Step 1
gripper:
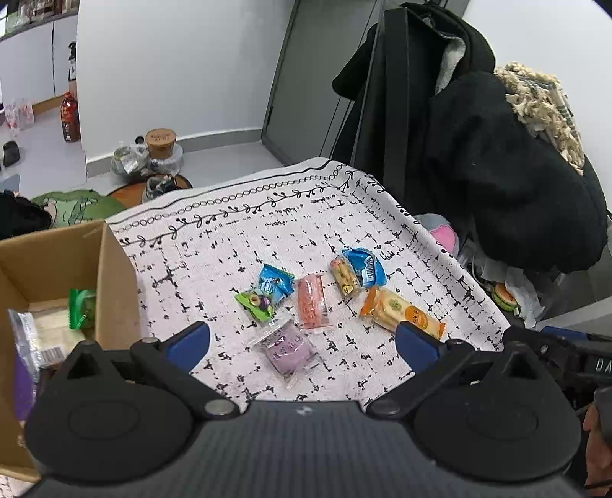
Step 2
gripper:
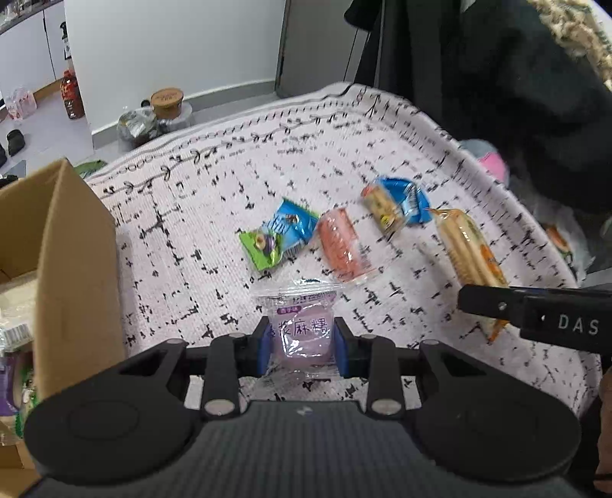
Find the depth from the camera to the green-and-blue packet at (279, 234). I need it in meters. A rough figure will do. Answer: 0.21 m
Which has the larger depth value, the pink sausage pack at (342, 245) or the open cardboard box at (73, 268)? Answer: The pink sausage pack
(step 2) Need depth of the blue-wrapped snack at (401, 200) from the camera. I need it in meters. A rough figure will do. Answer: 0.25 m
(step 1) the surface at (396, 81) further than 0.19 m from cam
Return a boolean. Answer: True
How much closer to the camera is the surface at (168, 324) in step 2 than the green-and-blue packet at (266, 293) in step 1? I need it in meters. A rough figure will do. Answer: 0.09 m
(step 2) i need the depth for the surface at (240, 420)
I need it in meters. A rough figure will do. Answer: 0.05 m
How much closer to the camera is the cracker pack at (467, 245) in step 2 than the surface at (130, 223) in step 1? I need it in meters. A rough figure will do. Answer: 0.15 m
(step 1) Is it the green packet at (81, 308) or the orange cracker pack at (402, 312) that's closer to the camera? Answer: The green packet
